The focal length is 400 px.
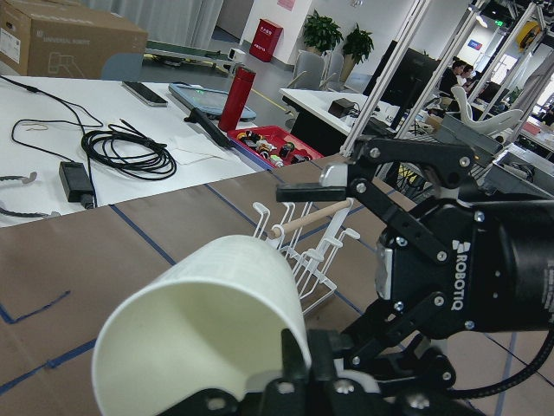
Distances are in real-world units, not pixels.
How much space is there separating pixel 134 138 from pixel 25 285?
2.096 ft

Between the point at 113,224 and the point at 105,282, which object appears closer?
the point at 105,282

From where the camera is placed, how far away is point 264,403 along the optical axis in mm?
107

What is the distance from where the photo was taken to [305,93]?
2.323 meters

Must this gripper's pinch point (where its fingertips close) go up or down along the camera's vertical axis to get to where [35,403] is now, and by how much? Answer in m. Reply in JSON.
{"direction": "down", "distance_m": 0.143}

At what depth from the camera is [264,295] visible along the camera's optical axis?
0.454 ft

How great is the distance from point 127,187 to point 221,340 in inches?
30.99

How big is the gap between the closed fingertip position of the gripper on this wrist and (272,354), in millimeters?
41

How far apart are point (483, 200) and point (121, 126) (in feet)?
3.564

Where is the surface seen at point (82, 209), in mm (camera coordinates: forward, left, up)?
(793, 388, 1)

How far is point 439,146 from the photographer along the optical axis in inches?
8.16

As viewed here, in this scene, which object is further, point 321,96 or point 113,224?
point 321,96

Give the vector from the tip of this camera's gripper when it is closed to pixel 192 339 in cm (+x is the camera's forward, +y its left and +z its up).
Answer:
(3.9, 5.5, -0.7)

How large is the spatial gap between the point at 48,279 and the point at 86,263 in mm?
58

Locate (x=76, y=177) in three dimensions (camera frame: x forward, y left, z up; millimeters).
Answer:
(825, 416, 67)

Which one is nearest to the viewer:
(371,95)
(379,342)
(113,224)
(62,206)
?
(379,342)

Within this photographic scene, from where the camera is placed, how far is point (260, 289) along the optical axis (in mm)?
141

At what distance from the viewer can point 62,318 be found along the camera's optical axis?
50.5 cm

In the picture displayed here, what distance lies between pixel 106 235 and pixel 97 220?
0.129 feet

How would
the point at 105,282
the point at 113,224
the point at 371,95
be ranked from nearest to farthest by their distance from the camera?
the point at 105,282, the point at 113,224, the point at 371,95

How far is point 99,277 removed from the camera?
0.579 metres

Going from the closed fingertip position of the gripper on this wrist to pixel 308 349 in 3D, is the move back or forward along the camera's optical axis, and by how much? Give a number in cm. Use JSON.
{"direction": "back", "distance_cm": 2.0}

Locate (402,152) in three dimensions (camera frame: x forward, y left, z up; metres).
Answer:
(0.206, -0.063, 0.029)

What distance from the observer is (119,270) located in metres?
0.604

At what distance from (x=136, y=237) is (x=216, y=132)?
0.688 metres

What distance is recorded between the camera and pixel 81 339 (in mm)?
492

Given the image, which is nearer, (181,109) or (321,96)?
(181,109)
